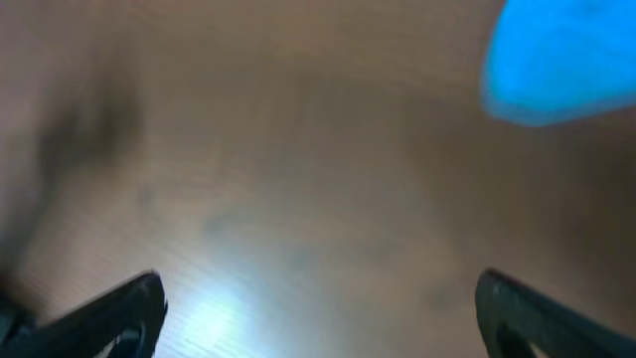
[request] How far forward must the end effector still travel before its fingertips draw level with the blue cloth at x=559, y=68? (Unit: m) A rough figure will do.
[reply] 0.28 m.
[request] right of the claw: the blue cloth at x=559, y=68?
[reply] Yes.
